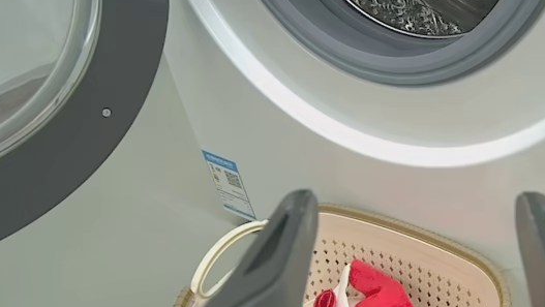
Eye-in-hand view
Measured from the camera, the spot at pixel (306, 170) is 0.533 m away.
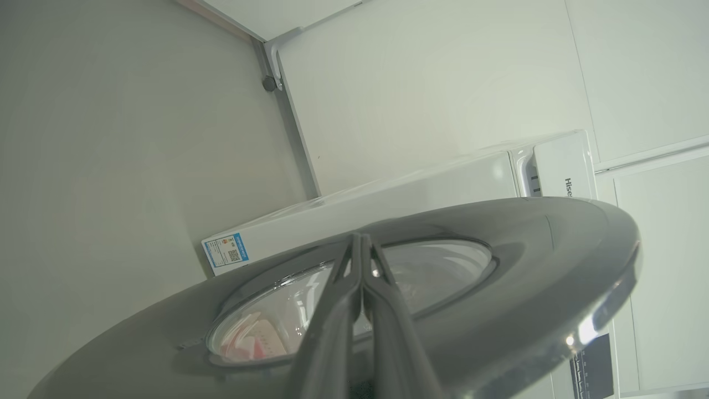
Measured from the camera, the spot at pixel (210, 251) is 0.577 m away.
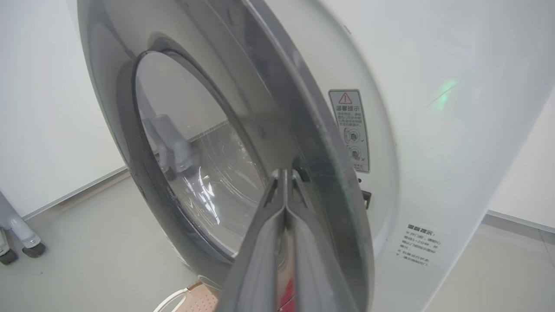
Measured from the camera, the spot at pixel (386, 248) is 0.186 m away.
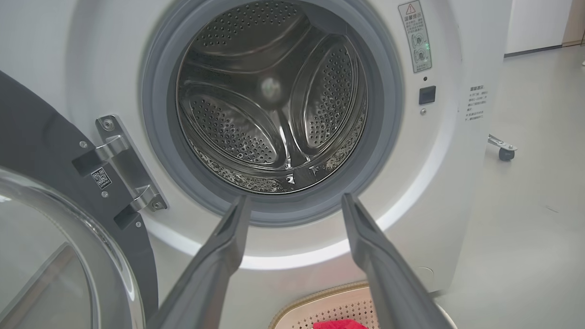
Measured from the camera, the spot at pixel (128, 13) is 0.196 m away.
